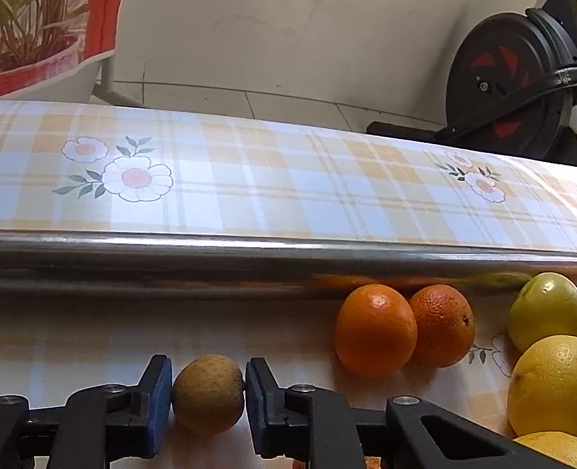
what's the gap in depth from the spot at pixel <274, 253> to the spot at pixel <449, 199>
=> 133mm.
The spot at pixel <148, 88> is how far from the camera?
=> 1239mm.
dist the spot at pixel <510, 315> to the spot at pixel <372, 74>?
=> 1337mm.
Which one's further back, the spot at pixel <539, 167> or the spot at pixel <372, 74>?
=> The spot at pixel <372, 74>.
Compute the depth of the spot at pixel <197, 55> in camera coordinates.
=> 1232mm.
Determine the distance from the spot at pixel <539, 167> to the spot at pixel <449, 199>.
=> 198mm.
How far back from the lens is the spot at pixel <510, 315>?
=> 230mm.
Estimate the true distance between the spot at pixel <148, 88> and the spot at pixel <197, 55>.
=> 166mm.
